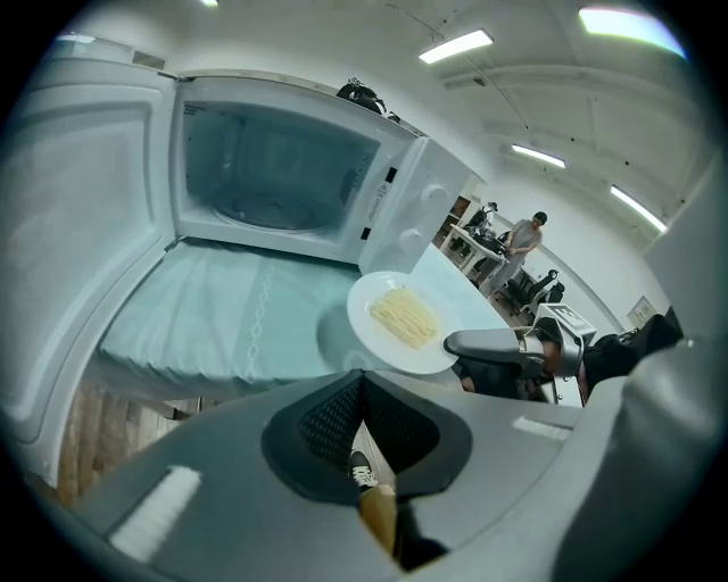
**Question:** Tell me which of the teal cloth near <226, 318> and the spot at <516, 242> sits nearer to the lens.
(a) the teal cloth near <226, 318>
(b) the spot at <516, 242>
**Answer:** (a)

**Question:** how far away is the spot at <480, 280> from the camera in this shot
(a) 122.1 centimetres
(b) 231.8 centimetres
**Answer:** (b)

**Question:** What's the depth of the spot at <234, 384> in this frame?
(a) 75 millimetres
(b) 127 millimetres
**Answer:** (b)

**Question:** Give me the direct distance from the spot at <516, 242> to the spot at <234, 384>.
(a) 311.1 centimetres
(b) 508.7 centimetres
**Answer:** (a)

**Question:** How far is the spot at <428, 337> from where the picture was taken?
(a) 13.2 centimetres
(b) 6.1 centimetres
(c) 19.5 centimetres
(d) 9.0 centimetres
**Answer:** (c)

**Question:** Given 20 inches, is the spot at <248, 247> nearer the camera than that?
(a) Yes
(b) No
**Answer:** (a)

